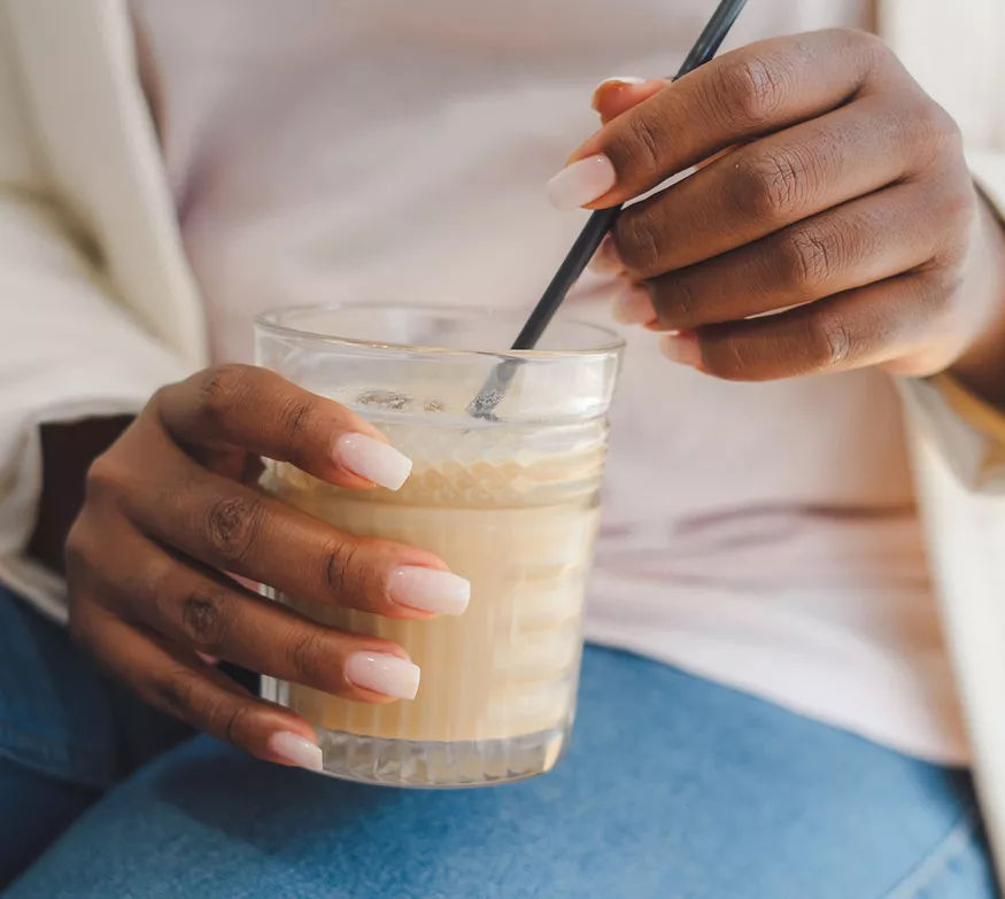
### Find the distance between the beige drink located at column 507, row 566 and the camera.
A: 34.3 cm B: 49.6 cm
A

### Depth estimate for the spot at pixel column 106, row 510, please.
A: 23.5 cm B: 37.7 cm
B

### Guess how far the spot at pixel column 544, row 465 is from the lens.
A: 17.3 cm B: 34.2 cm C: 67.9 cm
B

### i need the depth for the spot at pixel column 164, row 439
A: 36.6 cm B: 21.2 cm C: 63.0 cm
A

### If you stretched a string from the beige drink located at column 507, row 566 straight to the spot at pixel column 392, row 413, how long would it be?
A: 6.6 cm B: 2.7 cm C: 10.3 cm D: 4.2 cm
D

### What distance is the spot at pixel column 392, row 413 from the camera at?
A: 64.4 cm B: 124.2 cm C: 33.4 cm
C

